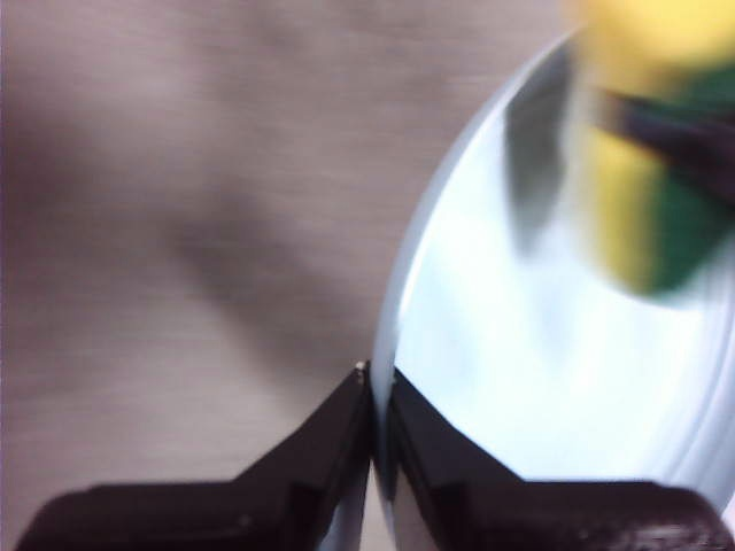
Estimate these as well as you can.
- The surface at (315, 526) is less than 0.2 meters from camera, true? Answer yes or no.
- Yes.
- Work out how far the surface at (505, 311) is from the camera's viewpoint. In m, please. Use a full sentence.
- The surface at (505, 311) is at a depth of 0.162 meters.
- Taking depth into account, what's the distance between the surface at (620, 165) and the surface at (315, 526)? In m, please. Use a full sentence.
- Measured point to point, the surface at (620, 165) and the surface at (315, 526) are 0.126 meters apart.
